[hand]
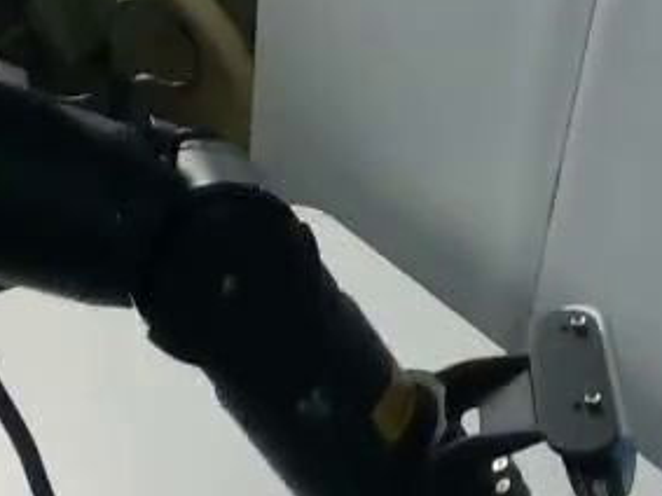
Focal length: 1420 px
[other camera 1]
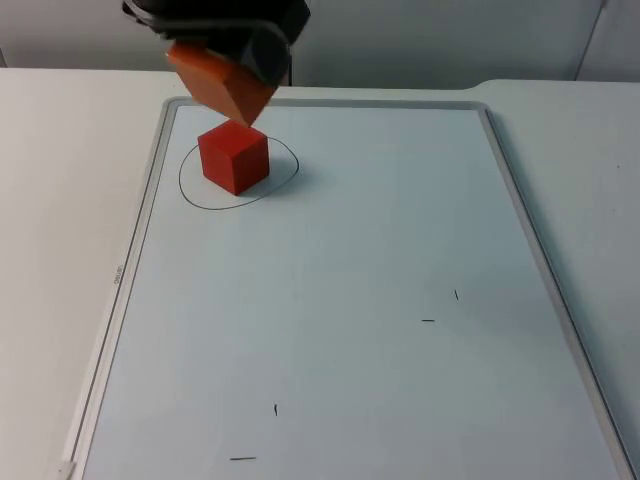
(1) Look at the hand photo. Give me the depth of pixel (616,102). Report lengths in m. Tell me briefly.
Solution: The camera depth at pixel (616,102) is 0.985 meters.
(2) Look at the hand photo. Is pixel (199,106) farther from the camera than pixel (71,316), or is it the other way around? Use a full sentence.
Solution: Given pixel (199,106) and pixel (71,316), the farther one from the lens is pixel (199,106).
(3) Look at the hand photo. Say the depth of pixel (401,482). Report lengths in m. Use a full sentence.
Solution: From where the picture was taken, pixel (401,482) is about 0.455 meters away.
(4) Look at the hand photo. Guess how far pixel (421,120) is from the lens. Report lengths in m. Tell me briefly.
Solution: The depth of pixel (421,120) is 1.166 meters.
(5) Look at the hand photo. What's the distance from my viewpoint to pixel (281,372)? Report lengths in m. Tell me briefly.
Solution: The camera depth at pixel (281,372) is 0.419 meters.
